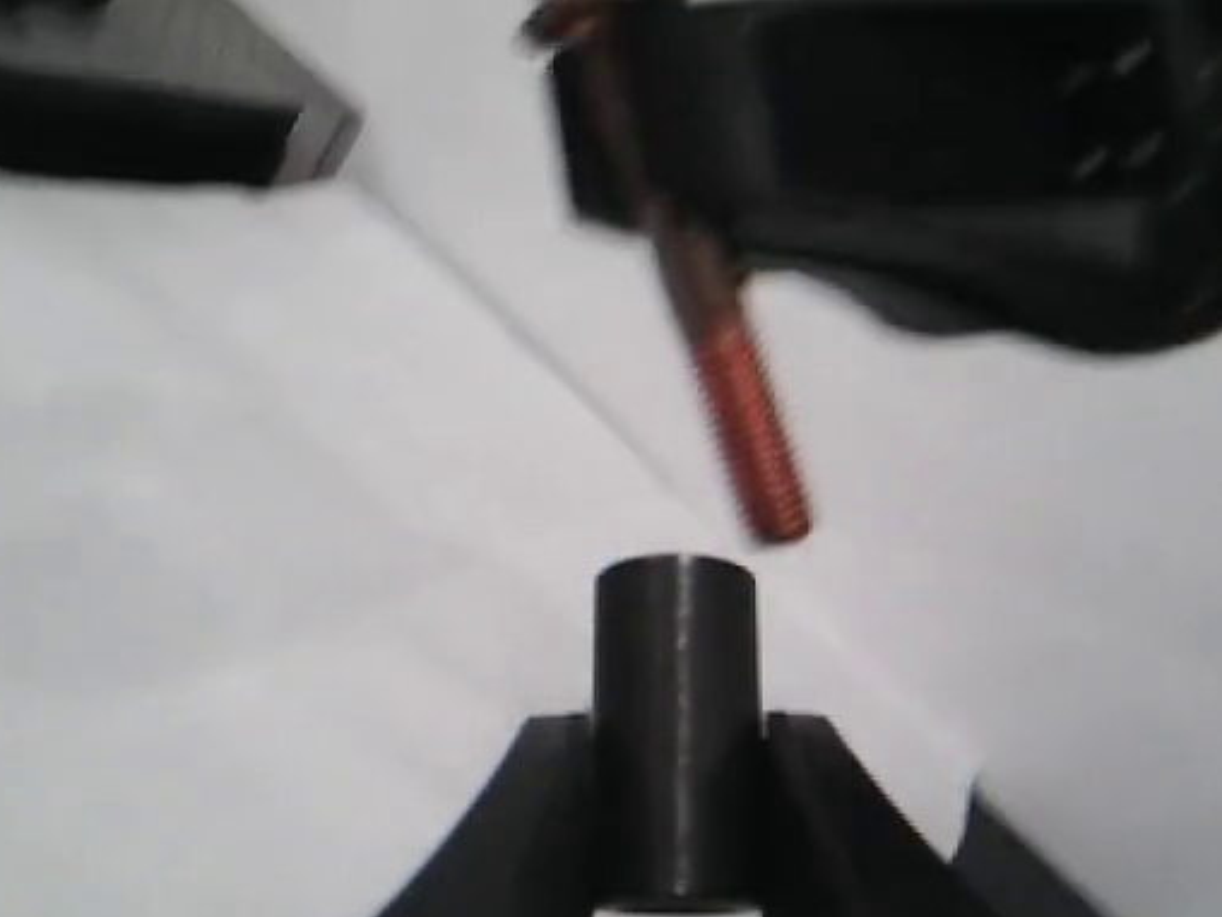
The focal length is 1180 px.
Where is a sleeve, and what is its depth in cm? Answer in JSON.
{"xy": [677, 646], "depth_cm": 11.5}
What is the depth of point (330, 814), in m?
0.447
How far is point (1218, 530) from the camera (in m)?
0.643
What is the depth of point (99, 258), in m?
0.625
